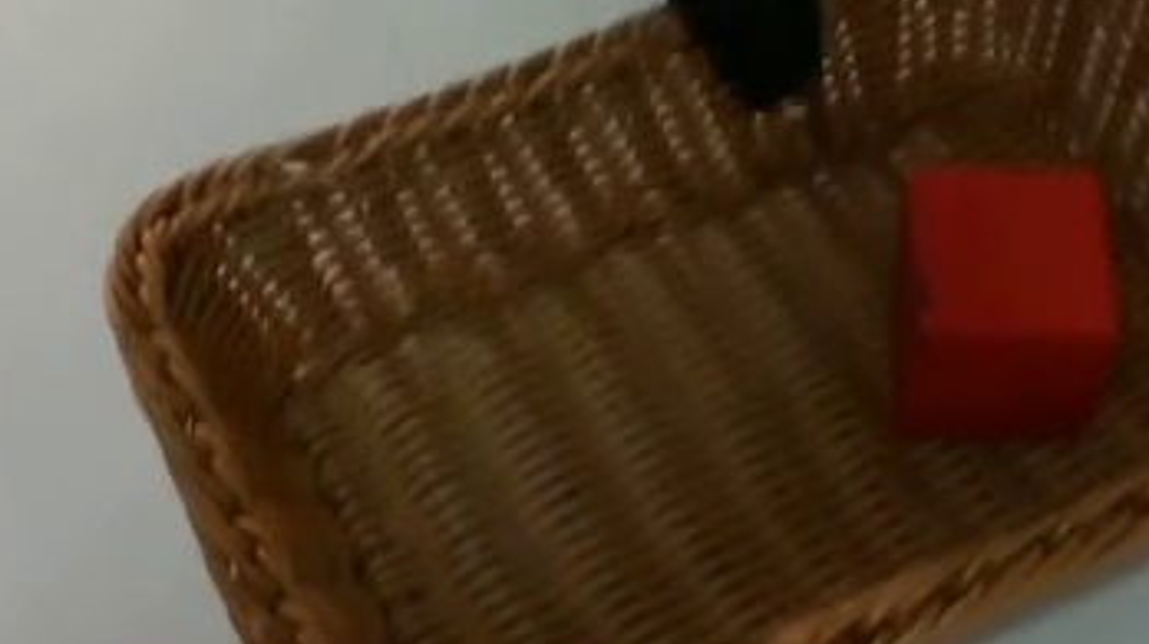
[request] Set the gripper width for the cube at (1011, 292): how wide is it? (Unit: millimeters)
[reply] 53 mm
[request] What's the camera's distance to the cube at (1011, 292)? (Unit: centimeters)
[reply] 48.8 cm
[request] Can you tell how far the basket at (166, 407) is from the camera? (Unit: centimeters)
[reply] 46.5 cm
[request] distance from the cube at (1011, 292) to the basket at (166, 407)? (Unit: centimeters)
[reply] 20.1 cm
